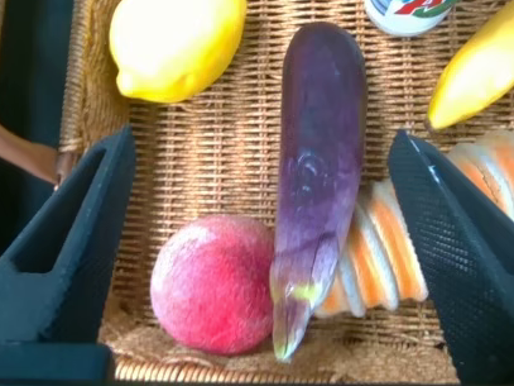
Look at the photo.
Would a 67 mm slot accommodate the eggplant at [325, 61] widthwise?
Yes.
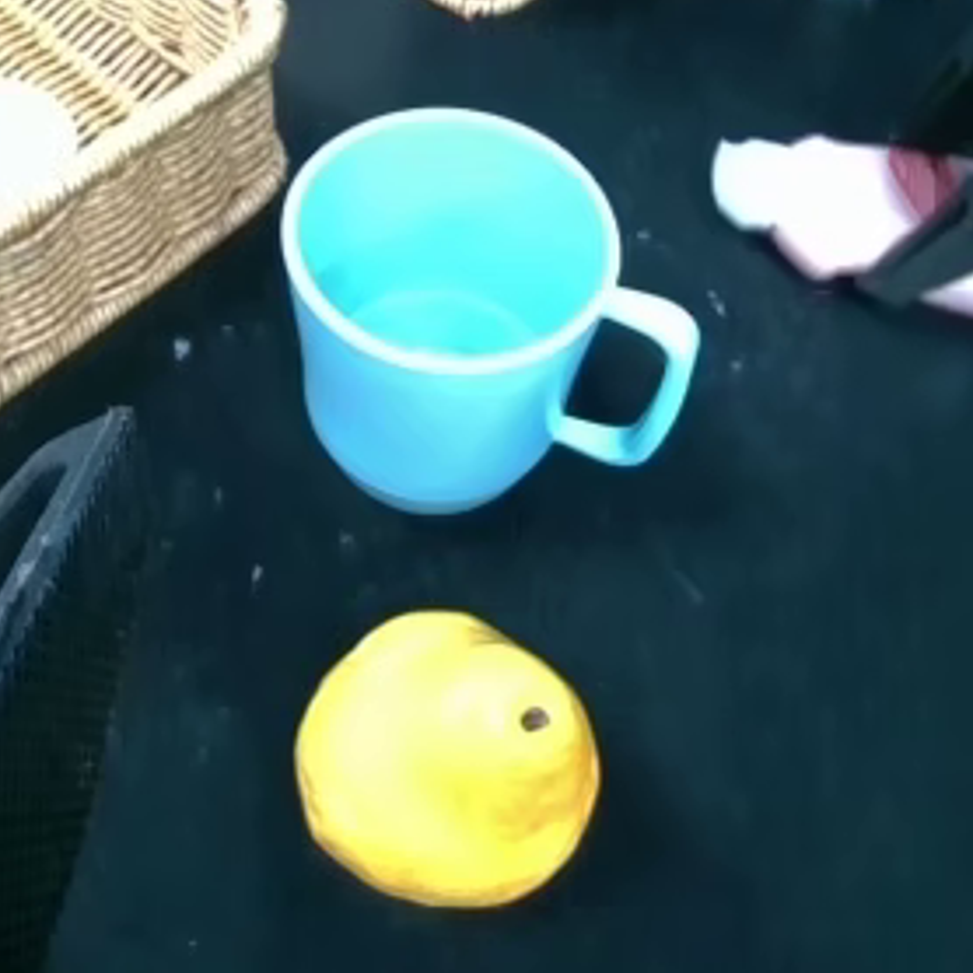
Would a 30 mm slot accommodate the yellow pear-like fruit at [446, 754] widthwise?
No.
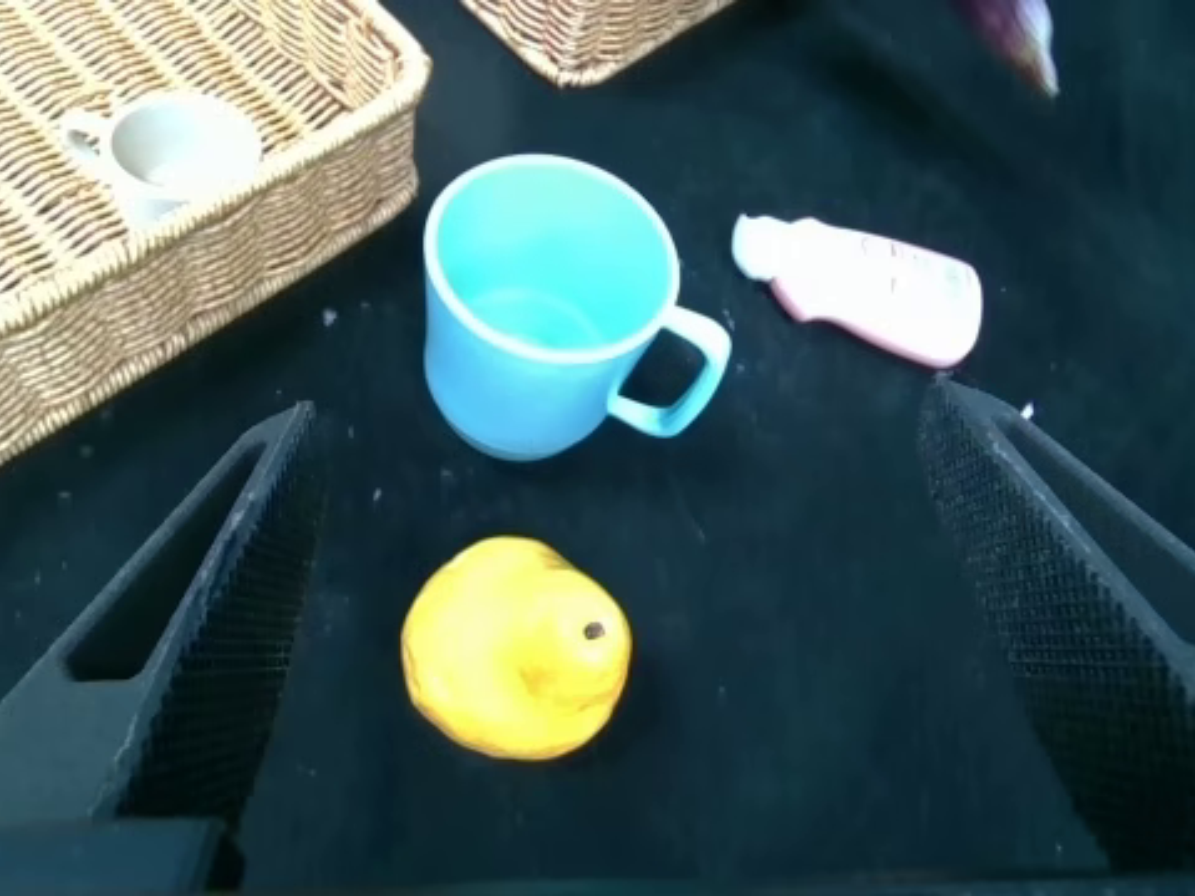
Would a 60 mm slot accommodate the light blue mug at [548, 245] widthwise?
No.
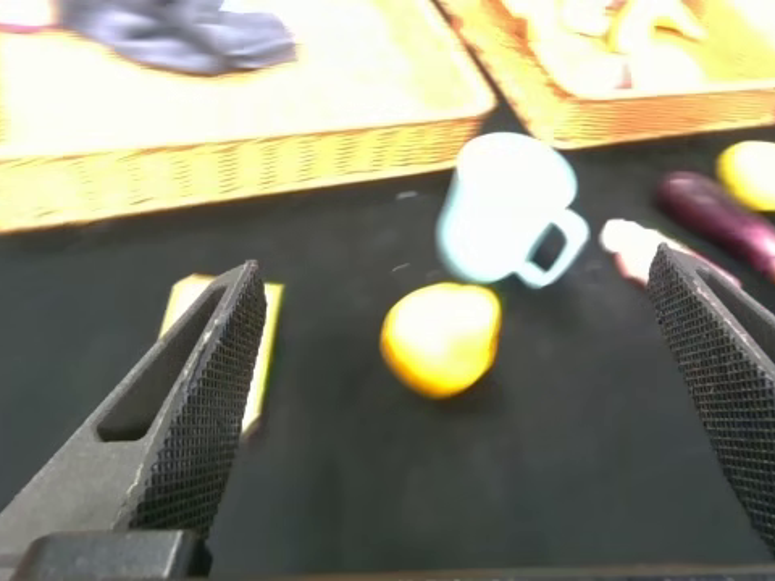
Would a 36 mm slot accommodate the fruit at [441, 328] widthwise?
No.
